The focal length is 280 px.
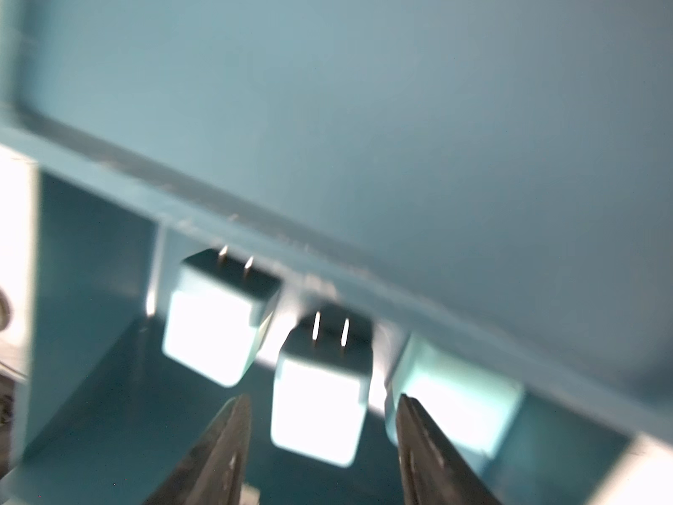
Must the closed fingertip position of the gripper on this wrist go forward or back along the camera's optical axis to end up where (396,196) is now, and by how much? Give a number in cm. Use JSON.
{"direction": "back", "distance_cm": 3.5}

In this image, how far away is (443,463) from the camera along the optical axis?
0.224ft

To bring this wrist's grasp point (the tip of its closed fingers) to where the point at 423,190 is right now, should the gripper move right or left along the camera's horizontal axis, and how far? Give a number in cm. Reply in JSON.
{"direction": "right", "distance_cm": 2.2}

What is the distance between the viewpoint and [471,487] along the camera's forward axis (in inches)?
2.45

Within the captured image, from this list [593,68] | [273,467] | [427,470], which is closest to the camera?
[593,68]

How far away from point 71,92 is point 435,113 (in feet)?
0.261

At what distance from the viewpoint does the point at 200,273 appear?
0.384 feet

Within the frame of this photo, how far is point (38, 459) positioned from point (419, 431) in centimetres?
15.5

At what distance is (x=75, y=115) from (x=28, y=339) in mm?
88

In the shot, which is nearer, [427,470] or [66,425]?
[427,470]

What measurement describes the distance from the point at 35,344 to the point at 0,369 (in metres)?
0.434

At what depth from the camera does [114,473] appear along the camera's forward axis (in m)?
0.118

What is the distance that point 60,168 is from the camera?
59 millimetres

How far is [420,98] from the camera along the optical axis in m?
0.056

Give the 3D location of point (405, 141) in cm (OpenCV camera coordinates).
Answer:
(1.4, -2.1, 5.8)

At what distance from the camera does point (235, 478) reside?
0.072 metres

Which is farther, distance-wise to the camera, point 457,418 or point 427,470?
point 457,418

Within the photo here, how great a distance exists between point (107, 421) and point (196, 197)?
5.43 inches

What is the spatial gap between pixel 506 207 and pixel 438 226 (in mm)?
14

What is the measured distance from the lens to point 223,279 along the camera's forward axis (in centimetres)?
11.9

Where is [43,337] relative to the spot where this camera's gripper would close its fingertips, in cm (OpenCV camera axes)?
(-10.9, -2.0, 0.8)

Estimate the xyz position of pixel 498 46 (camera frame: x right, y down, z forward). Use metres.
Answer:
(0.029, -0.035, 0.053)

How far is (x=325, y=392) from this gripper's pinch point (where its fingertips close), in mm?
24

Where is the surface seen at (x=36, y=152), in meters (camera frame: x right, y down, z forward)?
(-0.066, -0.021, 0.059)

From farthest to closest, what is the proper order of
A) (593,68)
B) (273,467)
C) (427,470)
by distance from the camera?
(273,467) > (427,470) > (593,68)

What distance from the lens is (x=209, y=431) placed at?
71 millimetres

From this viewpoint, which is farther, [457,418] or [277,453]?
[277,453]
